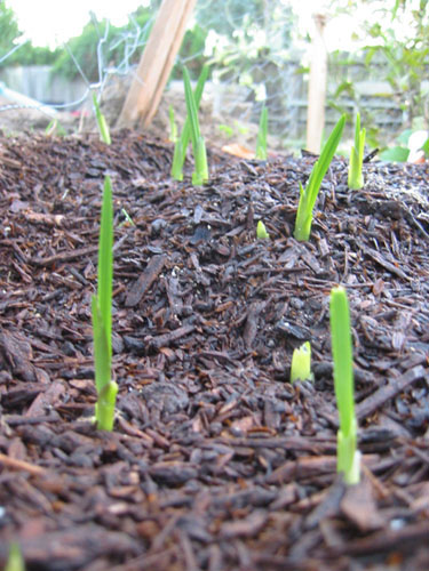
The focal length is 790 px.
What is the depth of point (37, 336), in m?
0.528
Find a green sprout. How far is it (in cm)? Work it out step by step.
Position in the image: (105, 318)
Edges: (103, 429), (108, 176)
Apparent size = √((108 − 103)² + (429 − 176)²) = 253 px
Actual size ≈ 12.8 cm
Distance = focal length × actual size / apparent size = 790 × 12.8 / 253 = 40.0 cm
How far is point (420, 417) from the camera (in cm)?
42.2
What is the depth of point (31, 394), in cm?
45.4
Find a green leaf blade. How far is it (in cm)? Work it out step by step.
Position in the image: (106, 260)
Edges: (106, 176), (109, 352)
Apparent size = √((109 − 106)² + (352 − 176)²) = 176 px
Actual size ≈ 8.5 cm
Distance = focal length × actual size / apparent size = 790 × 8.5 / 176 = 38.2 cm
